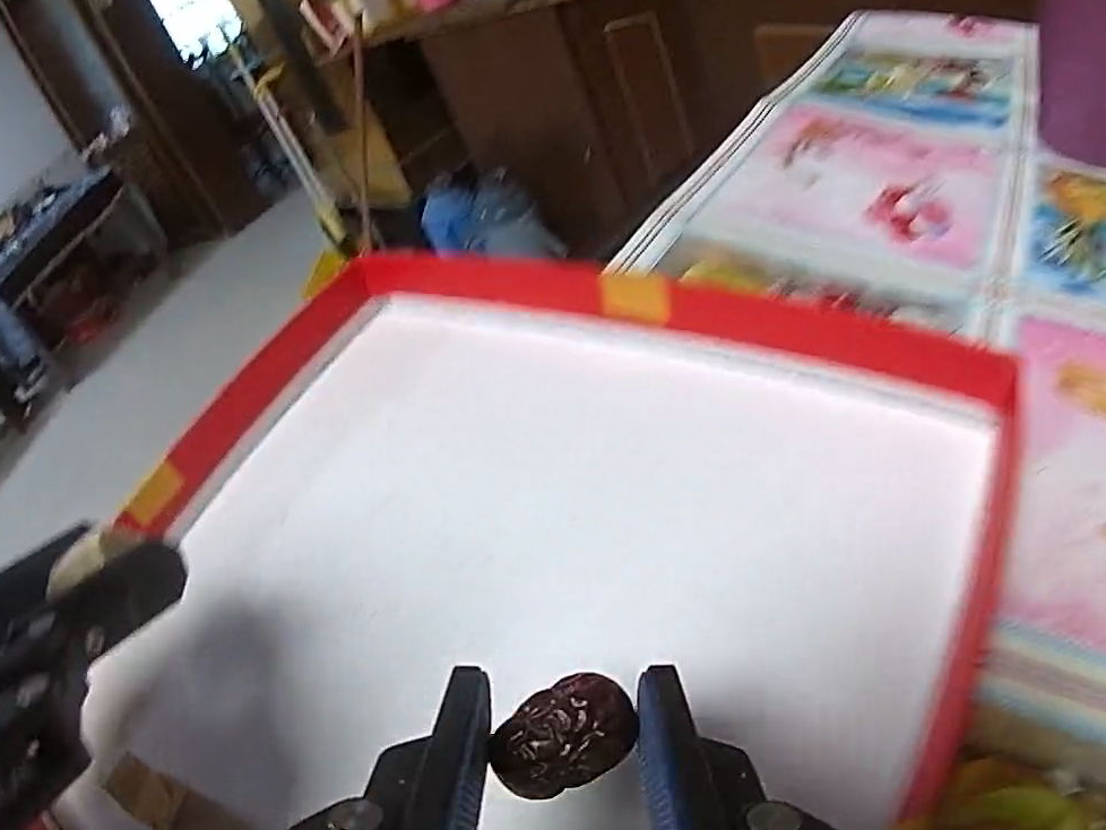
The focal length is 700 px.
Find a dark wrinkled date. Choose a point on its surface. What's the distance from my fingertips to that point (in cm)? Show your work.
Where the fingertips would meet: at (563, 707), depth ≈ 12.9 cm
Dark wrinkled date: at (569, 731), depth ≈ 11.4 cm
Forward = object depth - fingertip depth = 11.4 - 12.9 = -1.5 cm
Right of the fingertips ≈ 0.1 cm
Down from the fingertips ≈ 0.0 cm
Straight-line distance = √(forward² + right² + down²) = √((-1.5)² + 0.1² + 0.0²) = 1.5 cm
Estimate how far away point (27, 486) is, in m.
2.231
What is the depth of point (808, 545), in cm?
17.3
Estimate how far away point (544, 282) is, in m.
0.241
